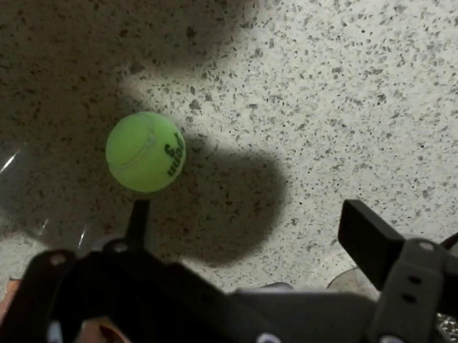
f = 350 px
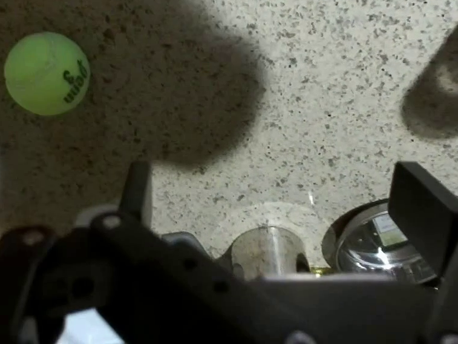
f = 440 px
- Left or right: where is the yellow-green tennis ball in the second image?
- left
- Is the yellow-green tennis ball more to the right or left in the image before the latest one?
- left
